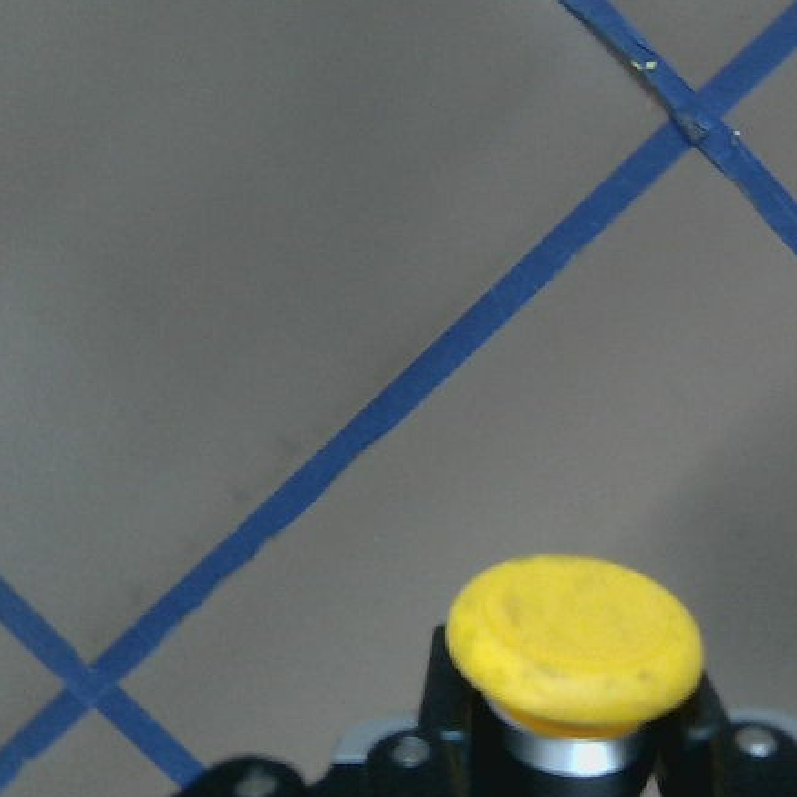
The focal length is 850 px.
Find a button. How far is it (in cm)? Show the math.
Pixel: (577, 646)
Edge pixels: (448, 638), (703, 655)
Apparent size = sqrt((703 - 448)^2 + (655 - 638)^2) = 256 px
Physical size: about 3.8 cm
Distance from the camera = focal length * physical size / apparent size = 850 * 3.8 / 256 = 12.6 cm
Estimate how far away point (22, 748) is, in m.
0.25
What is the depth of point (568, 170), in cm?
23.5
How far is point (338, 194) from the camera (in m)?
0.23
